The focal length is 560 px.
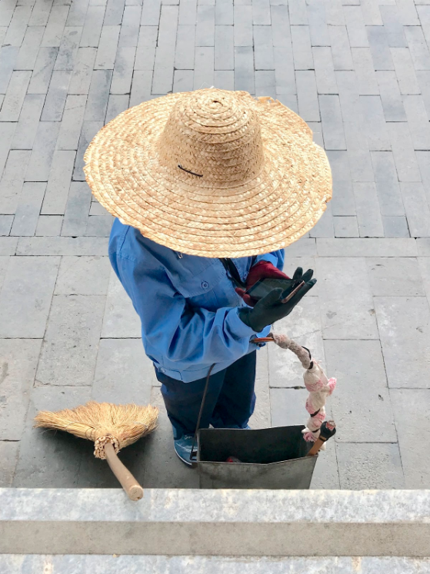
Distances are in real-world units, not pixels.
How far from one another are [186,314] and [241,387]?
0.90 m

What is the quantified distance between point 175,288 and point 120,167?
50 centimetres

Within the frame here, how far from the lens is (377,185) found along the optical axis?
4.63 m

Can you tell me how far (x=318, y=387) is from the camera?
2.48 metres

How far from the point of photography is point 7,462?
128 inches

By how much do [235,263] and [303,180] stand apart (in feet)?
1.42

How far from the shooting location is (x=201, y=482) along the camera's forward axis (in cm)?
260

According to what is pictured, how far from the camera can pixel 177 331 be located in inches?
85.7

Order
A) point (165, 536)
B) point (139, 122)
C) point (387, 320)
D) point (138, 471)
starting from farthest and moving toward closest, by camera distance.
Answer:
point (387, 320)
point (138, 471)
point (139, 122)
point (165, 536)

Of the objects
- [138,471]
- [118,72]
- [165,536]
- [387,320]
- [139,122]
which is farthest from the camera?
[118,72]

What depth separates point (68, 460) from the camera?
128 inches

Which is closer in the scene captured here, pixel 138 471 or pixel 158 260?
pixel 158 260

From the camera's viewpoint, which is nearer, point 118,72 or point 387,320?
point 387,320

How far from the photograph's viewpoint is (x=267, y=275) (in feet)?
7.32

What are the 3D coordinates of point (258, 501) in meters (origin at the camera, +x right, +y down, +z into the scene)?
(0.15, 0.75, 1.93)

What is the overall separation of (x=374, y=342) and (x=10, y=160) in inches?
133

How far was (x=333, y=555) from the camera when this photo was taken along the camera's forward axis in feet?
6.27

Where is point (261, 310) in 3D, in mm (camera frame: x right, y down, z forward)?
(168, 82, 1984)

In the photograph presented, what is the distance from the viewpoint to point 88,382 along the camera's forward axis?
3.56m

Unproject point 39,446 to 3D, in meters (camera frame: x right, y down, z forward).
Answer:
(-1.04, 0.95, 3.29)

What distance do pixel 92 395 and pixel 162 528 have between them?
67.4 inches

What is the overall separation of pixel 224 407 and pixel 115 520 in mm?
1299

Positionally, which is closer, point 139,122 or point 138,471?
point 139,122
